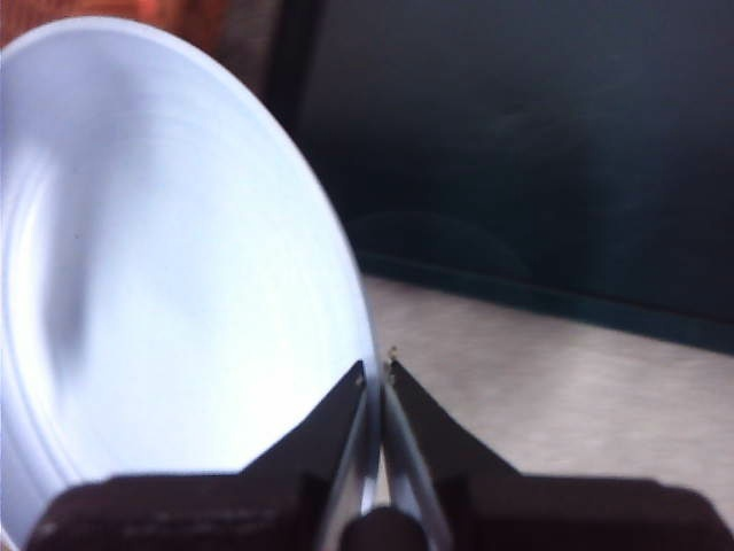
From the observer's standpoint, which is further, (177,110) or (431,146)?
(431,146)

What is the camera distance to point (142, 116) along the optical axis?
153 millimetres

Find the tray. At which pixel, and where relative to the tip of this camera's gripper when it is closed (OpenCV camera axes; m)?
(539,160), offset (0.068, -0.077, 0.094)

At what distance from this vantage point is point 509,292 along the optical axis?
0.217 m

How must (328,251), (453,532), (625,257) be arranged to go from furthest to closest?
(625,257), (328,251), (453,532)

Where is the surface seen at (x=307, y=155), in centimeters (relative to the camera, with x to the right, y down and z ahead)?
(-3.6, -6.2, 27.0)

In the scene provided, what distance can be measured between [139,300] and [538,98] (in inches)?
6.93

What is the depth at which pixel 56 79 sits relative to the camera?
15.2 centimetres

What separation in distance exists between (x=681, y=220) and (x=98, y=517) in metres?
0.204

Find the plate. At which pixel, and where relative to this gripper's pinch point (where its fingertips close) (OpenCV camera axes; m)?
[162, 299], offset (-0.072, -0.021, 0.049)

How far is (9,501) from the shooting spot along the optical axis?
179mm

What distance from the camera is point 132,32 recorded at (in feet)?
0.442

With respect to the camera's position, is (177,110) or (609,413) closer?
(177,110)

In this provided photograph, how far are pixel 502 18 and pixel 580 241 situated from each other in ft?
0.344

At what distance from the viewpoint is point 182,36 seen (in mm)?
259

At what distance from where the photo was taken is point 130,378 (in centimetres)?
18.0

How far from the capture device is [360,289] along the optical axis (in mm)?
116

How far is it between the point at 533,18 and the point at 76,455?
250 mm

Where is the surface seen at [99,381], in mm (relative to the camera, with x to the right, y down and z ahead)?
(-98, 38, 184)
